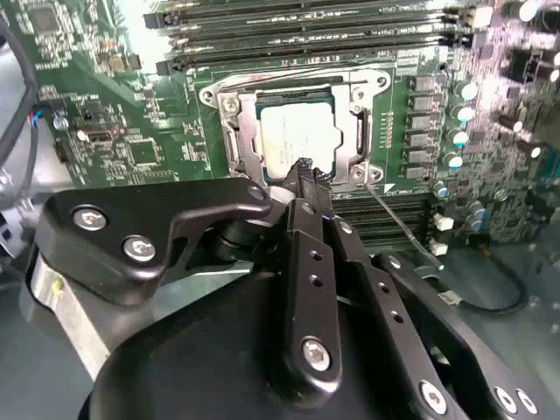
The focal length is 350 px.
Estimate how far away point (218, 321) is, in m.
0.068
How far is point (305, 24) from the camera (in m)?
0.170
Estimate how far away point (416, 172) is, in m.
0.212
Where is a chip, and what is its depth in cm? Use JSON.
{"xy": [44, 17], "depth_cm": 17.0}
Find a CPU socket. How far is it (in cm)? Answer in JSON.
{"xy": [283, 115], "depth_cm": 18.9}
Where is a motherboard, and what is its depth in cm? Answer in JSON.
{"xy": [416, 101], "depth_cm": 18.9}
